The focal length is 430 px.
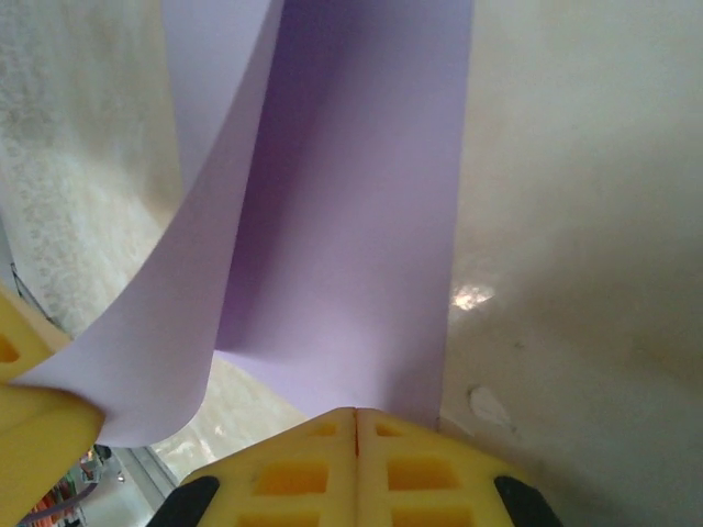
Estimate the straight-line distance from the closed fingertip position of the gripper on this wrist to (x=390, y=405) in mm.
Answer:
10

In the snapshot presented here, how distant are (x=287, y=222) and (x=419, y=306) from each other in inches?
1.63

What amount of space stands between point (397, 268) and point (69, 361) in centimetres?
5.8

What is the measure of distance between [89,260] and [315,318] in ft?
0.736

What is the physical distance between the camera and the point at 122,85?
0.160 meters

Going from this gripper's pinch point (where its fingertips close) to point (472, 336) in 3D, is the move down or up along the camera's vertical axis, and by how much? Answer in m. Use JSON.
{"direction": "up", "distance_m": 0.023}

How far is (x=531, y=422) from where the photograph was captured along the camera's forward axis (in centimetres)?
7.1

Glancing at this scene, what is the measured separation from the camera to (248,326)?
134mm

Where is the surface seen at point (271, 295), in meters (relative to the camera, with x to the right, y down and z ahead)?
(-0.022, 0.008, 0.120)

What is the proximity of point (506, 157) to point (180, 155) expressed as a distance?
0.363 ft

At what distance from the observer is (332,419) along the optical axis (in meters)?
0.084

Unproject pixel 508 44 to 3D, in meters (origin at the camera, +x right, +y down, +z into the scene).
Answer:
(0.021, -0.031, 0.059)

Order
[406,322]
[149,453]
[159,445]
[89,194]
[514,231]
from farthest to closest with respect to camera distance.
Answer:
[149,453] → [159,445] → [89,194] → [406,322] → [514,231]

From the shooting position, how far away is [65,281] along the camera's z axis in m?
0.352

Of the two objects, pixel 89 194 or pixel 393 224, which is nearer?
pixel 393 224

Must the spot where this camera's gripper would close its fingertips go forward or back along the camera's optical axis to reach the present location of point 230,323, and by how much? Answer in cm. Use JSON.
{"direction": "forward", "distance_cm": 5.0}

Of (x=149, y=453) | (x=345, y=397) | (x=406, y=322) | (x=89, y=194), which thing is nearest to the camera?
(x=406, y=322)

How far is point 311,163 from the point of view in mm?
94

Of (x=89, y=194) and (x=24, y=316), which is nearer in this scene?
(x=24, y=316)

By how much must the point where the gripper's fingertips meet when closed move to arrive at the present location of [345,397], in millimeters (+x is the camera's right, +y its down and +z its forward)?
(-2, -3, 13)

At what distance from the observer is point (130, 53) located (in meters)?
0.148

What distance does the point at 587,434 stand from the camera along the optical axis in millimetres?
64

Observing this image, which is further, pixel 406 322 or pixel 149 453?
pixel 149 453

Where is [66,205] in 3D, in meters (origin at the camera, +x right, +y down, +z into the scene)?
(-0.186, -0.041, 0.279)

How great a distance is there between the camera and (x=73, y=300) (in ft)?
1.128

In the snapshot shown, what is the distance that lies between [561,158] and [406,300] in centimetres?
3.8

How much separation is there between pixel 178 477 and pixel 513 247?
0.245m
